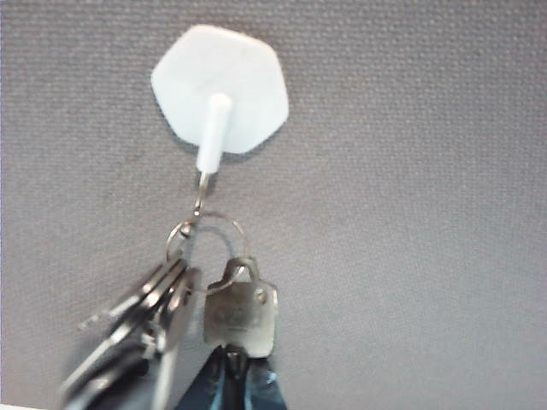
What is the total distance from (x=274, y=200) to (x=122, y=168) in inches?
1.79

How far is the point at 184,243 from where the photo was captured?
5.15 inches

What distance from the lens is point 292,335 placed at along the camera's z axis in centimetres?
16.6

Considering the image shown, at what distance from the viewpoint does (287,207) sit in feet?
0.40

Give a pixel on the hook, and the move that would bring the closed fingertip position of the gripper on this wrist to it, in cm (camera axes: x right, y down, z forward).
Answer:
(220,90), offset (-0.5, -6.5, 0.0)

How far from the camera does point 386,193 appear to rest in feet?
0.39

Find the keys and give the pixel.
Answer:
(184,299)

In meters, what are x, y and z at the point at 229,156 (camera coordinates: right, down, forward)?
(-0.014, -0.013, 0.110)

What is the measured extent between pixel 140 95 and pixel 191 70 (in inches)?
0.64

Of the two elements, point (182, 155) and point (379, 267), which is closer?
point (182, 155)

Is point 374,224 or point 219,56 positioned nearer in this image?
point 219,56

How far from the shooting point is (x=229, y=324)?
0.10 meters

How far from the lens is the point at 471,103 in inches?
3.94

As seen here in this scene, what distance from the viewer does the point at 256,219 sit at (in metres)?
0.12

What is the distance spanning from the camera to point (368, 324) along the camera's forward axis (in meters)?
0.16

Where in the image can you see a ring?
(214, 235)

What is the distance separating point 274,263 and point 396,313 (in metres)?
0.06

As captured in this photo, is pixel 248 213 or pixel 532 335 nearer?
pixel 248 213

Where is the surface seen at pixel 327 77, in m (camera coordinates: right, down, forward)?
(0.012, -0.031, 0.096)

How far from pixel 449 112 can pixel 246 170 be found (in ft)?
0.19
